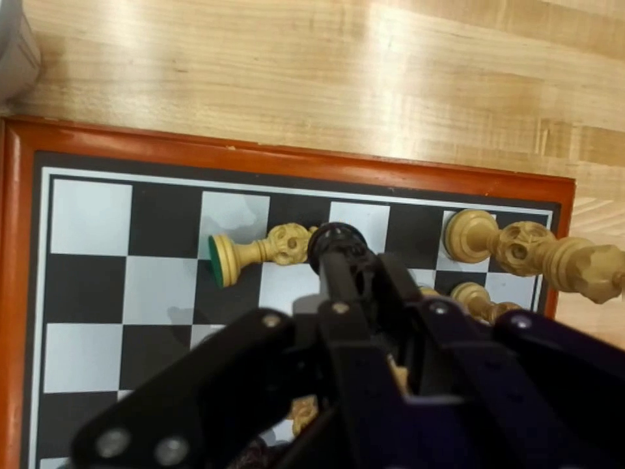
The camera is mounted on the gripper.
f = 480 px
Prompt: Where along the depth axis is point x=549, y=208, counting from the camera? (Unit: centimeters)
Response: 34.5 centimeters

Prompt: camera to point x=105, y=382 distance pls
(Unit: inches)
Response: 10.5 inches

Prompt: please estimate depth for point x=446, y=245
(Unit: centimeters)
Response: 32.0 centimeters

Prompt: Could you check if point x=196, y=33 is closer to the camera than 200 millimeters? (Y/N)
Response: N

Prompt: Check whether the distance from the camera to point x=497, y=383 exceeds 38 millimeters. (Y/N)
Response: Y

